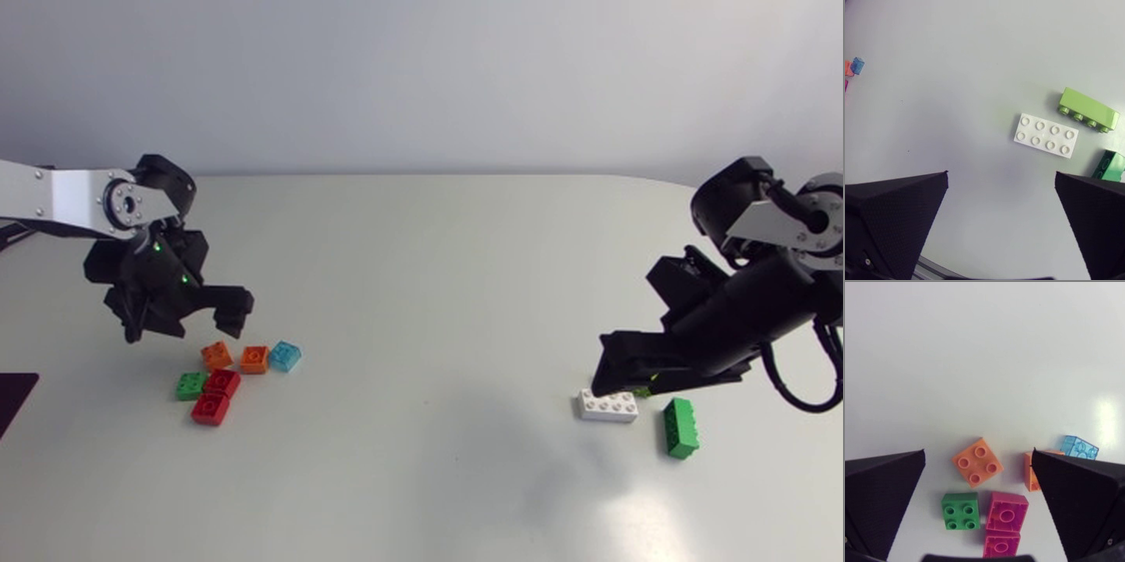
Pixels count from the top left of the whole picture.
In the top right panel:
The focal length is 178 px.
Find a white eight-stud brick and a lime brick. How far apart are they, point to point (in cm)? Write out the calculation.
White eight-stud brick: pixel (1045, 135), depth ≈ 17.7 cm
Lime brick: pixel (1088, 110), depth ≈ 15.7 cm
Gap in the image plane ≈ 4.6 cm
Depth gap = 17.7 - 15.7 = 2.0 cm
Straight-line distance = √(gap in the image plane² + depth gap²) = √(4.6² + 2.0²) = 5.0 cm
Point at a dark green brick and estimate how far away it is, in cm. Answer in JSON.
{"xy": [1109, 165], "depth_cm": 15.0}
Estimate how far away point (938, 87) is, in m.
0.23
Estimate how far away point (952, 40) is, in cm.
22.8
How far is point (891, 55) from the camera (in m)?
0.26
